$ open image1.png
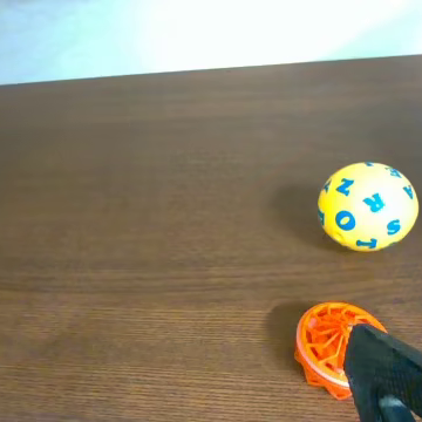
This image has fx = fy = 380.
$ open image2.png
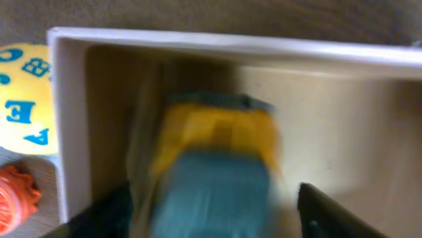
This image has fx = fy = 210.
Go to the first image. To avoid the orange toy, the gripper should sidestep left.
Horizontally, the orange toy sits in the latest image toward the left.
